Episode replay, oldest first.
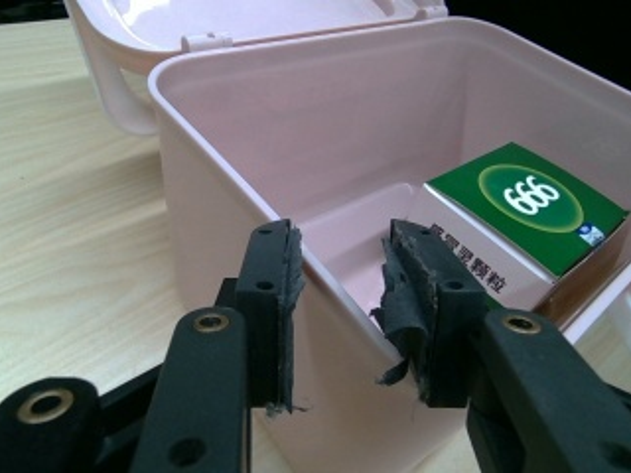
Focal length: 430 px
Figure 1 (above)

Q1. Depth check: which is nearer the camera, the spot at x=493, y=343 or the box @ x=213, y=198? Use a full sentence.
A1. Out of the spot at x=493, y=343 and the box @ x=213, y=198, closest to the camera is the spot at x=493, y=343.

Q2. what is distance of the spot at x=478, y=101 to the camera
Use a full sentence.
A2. The spot at x=478, y=101 appears at a camera distance of 11.0 inches.

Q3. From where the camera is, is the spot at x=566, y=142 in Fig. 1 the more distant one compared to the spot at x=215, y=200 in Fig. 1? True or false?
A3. true

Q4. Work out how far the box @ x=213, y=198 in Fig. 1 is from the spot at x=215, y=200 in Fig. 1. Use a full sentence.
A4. As the crow flies, the box @ x=213, y=198 in Fig. 1 to the spot at x=215, y=200 in Fig. 1 is 0.1 inches.

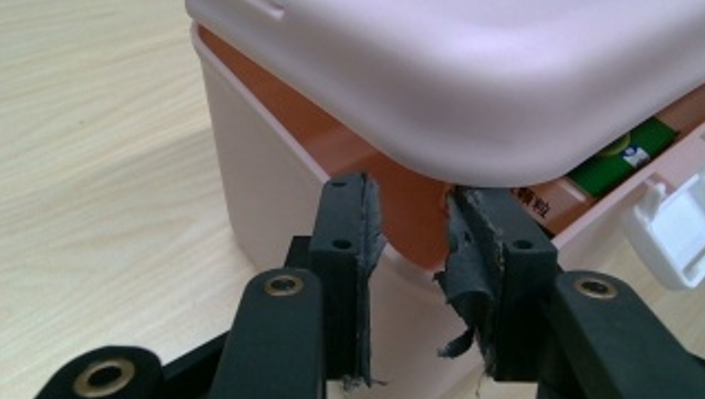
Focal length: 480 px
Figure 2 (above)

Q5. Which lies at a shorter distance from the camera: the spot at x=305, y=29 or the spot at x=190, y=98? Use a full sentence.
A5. Checking the spot at x=305, y=29 against the spot at x=190, y=98, the one with less depth is the spot at x=305, y=29.

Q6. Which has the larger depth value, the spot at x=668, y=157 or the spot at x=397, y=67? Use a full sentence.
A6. Of the spot at x=668, y=157 and the spot at x=397, y=67, the camera is farther from the spot at x=668, y=157.

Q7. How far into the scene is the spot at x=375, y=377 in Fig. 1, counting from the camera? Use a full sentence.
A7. The z-distance from the camera to the spot at x=375, y=377 in Fig. 1 is 3.4 inches.

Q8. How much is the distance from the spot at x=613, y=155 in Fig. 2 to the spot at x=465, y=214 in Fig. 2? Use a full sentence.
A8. The 3D distance between the spot at x=613, y=155 in Fig. 2 and the spot at x=465, y=214 in Fig. 2 comes to 6.6 inches.

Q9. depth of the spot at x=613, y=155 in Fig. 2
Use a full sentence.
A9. The spot at x=613, y=155 in Fig. 2 has a depth from the camera of 8.8 inches.

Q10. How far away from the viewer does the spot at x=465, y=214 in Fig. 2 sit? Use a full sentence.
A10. The spot at x=465, y=214 in Fig. 2 sits 3.7 inches from the camera.

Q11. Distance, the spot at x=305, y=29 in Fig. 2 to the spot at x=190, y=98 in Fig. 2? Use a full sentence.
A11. Between the spot at x=305, y=29 in Fig. 2 and the spot at x=190, y=98 in Fig. 2, the distance is 9.9 inches.

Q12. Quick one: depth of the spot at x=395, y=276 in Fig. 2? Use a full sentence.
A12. Measured from the camera, the spot at x=395, y=276 in Fig. 2 is 4.6 inches away.

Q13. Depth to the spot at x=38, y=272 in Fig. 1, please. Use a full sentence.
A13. The distance from the camera to the spot at x=38, y=272 in Fig. 1 is 9.0 inches.

